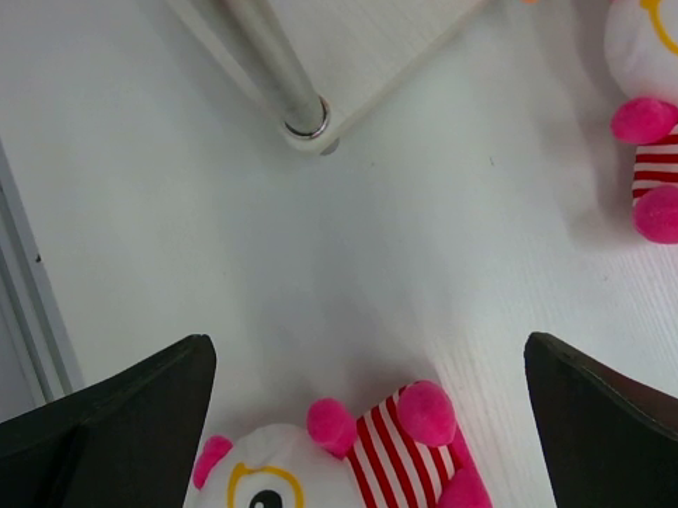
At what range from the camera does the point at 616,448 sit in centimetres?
9.0

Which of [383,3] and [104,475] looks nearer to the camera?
[104,475]

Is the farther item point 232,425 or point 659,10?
point 232,425

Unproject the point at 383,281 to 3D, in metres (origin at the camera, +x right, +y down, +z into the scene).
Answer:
(0.033, 0.020, 0.403)

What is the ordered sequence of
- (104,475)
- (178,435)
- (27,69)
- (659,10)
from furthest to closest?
1. (27,69)
2. (659,10)
3. (178,435)
4. (104,475)

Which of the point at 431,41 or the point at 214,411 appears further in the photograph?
the point at 214,411

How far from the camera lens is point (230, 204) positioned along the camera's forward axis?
41.9 cm

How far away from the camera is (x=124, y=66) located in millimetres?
432

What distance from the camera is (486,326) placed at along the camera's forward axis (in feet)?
1.290

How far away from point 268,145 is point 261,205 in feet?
0.149

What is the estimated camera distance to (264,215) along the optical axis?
416 mm

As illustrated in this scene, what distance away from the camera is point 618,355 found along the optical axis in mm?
381

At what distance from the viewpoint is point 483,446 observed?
1.281 ft

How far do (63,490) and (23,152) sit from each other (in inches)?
16.99

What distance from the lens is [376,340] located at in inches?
15.86

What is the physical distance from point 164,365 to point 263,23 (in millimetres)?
145

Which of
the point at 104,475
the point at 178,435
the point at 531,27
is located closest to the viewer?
the point at 104,475

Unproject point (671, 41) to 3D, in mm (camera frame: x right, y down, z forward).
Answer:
(193, -123, 312)

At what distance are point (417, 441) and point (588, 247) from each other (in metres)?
0.186

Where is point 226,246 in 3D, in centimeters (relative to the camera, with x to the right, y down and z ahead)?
(-8.4, -0.6, 41.9)

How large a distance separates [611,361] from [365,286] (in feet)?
0.608

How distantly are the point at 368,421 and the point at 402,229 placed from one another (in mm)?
139

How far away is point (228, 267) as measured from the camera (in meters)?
0.418
